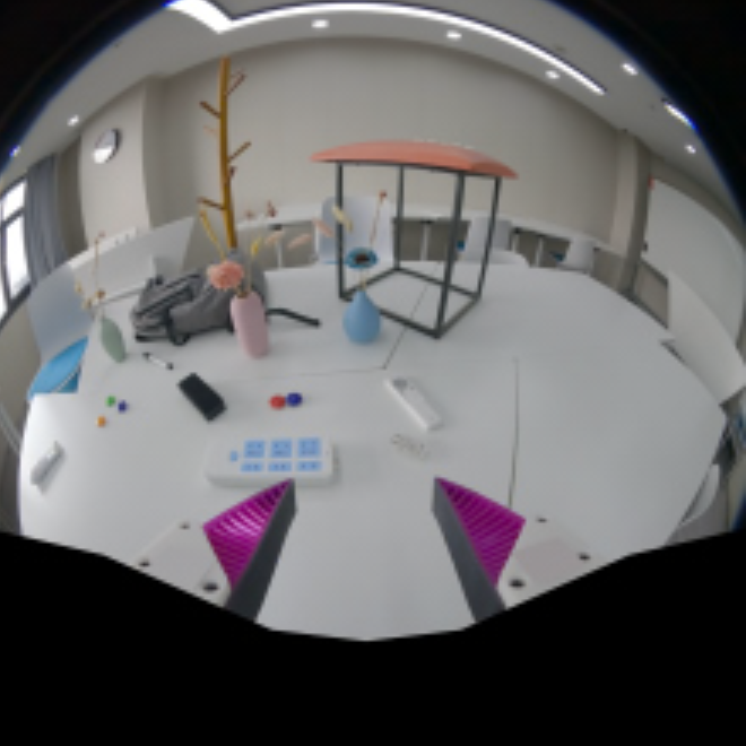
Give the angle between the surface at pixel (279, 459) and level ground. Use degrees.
roughly 0 deg
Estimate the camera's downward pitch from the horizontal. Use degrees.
roughly 41 deg
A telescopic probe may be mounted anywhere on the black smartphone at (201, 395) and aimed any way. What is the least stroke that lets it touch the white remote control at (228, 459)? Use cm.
roughly 7.8 cm
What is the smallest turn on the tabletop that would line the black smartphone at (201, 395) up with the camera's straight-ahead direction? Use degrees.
roughly 56 deg
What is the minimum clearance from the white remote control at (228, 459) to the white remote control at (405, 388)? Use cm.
roughly 16.5 cm
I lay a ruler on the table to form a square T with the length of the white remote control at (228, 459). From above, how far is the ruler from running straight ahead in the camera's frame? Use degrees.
roughly 7 deg
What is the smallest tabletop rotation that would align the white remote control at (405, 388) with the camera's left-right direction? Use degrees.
roughly 62 deg
